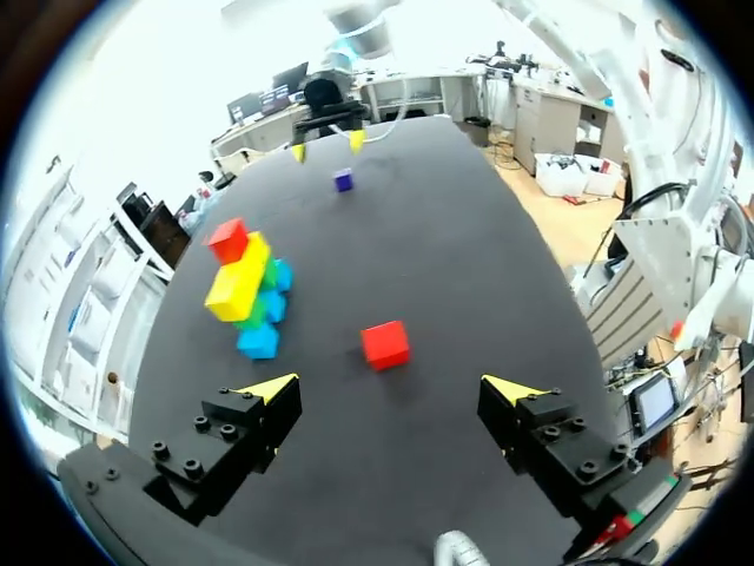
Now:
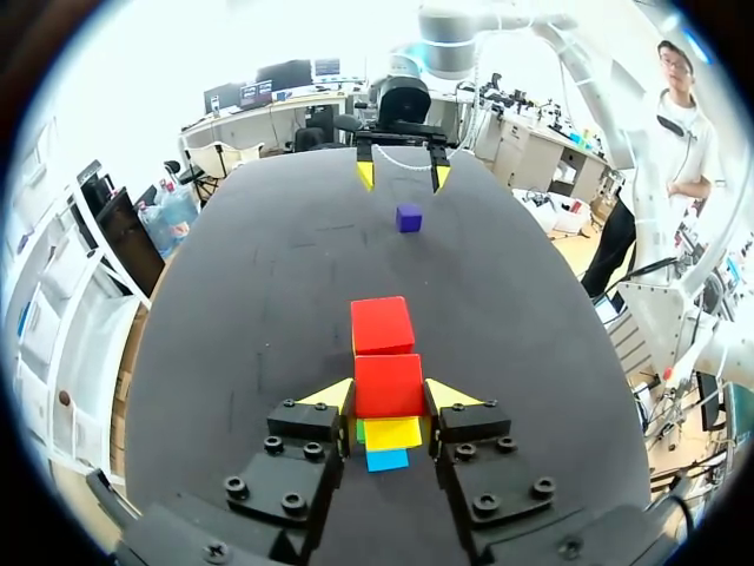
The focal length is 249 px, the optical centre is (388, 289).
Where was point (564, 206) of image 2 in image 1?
[594, 168]
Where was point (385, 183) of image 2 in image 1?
[345, 158]
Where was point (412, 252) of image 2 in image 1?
[340, 208]
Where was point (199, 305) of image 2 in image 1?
[200, 268]
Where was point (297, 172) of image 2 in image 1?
[283, 165]
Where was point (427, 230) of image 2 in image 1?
[361, 189]
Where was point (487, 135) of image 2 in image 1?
[508, 104]
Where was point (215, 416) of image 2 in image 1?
[191, 331]
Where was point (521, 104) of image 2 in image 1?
[530, 67]
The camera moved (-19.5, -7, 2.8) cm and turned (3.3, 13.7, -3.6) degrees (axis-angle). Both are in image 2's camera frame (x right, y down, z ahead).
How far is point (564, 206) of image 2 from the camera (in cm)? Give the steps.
In image 1: (594, 168)
Lens distortion: too large to triangulate
Depth by eye ≈ 172.7 cm
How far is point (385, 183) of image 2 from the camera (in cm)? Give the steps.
In image 1: (345, 158)
Lens distortion: too large to triangulate
Depth by eye ≈ 46.3 cm
